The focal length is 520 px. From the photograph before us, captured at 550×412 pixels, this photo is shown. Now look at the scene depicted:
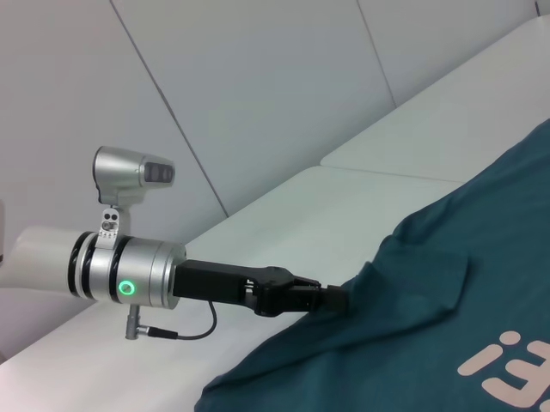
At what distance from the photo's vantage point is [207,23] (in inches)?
31.73

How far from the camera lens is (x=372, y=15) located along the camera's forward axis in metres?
0.920

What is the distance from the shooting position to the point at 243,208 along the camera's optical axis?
2.816 feet

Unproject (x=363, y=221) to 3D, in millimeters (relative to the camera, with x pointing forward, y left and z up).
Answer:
(623, -99, -15)

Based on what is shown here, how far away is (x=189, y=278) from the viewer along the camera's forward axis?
0.416 m

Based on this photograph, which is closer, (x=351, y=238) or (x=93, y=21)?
(x=351, y=238)

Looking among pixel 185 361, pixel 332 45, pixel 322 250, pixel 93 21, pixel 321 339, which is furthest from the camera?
pixel 332 45

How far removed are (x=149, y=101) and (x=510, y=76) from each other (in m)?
0.562

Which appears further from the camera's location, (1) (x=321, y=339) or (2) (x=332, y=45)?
(2) (x=332, y=45)

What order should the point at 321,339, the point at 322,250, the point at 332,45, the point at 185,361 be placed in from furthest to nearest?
the point at 332,45
the point at 322,250
the point at 185,361
the point at 321,339

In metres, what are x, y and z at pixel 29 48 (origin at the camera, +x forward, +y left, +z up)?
(0.709, 0.337, 0.216)

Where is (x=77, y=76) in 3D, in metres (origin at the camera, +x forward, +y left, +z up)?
(0.743, 0.286, 0.187)

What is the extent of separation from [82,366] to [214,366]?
0.215m

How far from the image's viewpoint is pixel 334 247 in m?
0.596

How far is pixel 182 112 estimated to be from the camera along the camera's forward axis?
32.38 inches

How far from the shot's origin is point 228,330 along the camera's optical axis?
1.781 ft

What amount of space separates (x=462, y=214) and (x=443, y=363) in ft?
0.670

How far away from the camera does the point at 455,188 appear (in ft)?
1.941

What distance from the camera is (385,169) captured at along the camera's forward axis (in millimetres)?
730

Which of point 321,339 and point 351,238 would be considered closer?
point 321,339

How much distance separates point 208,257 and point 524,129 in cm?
44.6

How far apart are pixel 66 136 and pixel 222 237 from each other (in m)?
0.267

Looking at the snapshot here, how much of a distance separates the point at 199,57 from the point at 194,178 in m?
0.190
